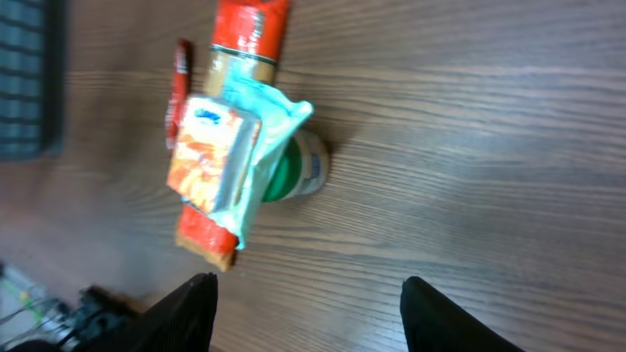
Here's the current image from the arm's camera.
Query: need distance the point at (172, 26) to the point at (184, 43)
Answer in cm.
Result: 5.7 cm.
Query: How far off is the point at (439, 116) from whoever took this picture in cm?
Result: 27.0 cm.
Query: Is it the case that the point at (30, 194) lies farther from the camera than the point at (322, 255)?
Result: Yes.
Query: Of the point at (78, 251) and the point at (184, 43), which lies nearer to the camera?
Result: The point at (184, 43).
